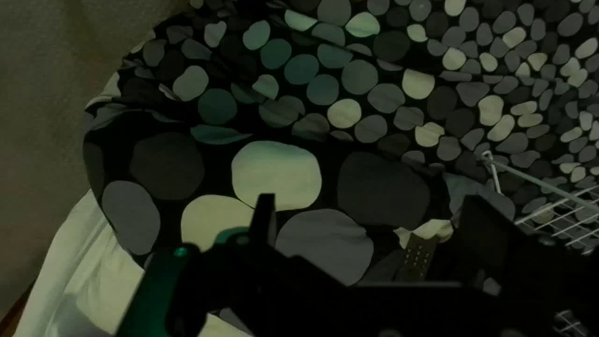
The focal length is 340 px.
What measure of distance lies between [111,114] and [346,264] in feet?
1.148

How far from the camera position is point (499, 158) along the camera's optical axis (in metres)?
0.532

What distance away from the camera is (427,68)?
0.452 meters

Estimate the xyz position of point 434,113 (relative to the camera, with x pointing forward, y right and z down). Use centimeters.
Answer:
(47.0, 18.2, -7.7)

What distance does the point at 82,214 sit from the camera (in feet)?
2.059

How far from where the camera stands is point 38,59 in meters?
1.000

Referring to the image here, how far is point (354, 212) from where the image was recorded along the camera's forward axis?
0.404m

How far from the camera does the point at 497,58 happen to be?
471mm

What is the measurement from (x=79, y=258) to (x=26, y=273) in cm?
97.6

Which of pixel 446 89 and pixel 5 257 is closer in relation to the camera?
pixel 446 89

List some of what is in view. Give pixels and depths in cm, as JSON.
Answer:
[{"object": "dark spotted cover", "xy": [323, 243], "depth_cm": 40.3}, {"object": "black remote control", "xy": [420, 257], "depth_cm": 49.0}]

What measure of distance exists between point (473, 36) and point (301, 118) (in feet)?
0.826

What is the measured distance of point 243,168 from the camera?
1.239ft

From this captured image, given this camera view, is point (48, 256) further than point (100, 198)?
Yes

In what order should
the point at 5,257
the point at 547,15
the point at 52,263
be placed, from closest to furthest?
the point at 547,15 < the point at 52,263 < the point at 5,257

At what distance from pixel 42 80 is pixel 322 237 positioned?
3.503 ft

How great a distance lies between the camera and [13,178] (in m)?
1.111

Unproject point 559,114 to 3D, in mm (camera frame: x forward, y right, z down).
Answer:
(520, 391, -83)
